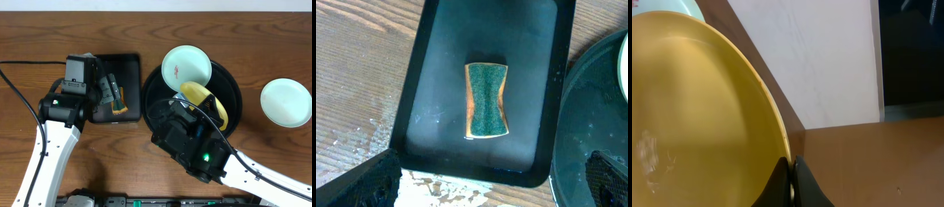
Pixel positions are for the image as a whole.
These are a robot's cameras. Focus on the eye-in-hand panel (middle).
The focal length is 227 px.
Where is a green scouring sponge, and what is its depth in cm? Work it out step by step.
Position in the image: (487, 98)
Endpoints: (487, 62), (487, 138)
Span in the image = 138 - 62 = 76 px
Physical span: about 9.3 cm
Distance from the camera = focal length * physical span / span in the image = 227 * 9.3 / 76 = 27.8 cm
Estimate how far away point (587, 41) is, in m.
0.339
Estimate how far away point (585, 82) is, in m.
0.326
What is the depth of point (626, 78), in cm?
31.8
